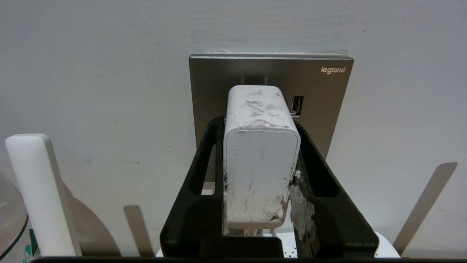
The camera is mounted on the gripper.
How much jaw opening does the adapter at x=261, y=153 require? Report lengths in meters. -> 0.030 meters.
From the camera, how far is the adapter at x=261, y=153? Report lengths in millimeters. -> 94 millimeters.
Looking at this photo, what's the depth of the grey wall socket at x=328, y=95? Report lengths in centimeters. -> 14.1 centimeters.
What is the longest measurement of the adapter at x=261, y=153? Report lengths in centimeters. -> 7.1 centimeters.
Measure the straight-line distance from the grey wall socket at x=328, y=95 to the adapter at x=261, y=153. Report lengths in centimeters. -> 7.2 centimeters.
